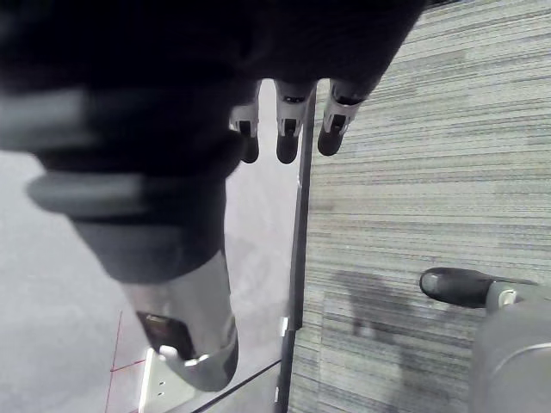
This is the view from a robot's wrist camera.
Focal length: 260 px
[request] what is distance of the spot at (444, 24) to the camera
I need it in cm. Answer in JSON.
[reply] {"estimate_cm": 60.3}
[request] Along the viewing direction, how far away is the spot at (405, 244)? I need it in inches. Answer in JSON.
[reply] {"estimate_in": 22.1}
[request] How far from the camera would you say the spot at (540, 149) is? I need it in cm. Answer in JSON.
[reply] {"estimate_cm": 48.2}
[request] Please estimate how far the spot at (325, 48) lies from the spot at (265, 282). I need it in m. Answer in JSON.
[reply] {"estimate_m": 0.504}
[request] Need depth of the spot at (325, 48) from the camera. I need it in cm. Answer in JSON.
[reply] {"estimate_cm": 6.2}
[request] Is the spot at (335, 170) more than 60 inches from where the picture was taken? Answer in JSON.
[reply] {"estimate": false}
